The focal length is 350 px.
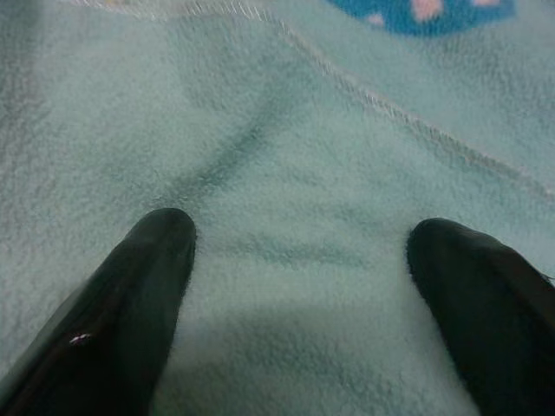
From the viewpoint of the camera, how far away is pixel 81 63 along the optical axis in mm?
100

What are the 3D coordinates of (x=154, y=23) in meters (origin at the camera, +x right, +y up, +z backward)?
(-0.037, 0.055, -0.103)

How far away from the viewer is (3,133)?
9.1 centimetres

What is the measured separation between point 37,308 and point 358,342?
0.08 m

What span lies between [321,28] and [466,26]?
0.05 meters

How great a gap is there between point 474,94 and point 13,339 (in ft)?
0.48

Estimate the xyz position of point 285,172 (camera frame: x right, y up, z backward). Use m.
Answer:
(0.002, 0.010, -0.102)

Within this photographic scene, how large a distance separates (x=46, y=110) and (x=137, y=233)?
4.8cm

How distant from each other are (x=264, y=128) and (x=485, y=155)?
6.7cm

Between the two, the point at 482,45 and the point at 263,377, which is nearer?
the point at 263,377

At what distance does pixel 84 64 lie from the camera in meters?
0.10

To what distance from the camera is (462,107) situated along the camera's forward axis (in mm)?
112

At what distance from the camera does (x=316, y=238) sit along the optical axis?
9.8cm

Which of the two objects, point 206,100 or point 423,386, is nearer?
point 423,386

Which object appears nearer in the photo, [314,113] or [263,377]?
[263,377]

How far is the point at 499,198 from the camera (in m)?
0.10

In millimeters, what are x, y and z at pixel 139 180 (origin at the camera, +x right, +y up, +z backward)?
(-39, 7, -97)

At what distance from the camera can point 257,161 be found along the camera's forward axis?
0.334 feet

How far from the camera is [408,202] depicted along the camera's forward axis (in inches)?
4.08

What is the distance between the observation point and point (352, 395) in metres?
0.08

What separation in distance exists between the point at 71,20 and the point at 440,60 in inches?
4.51
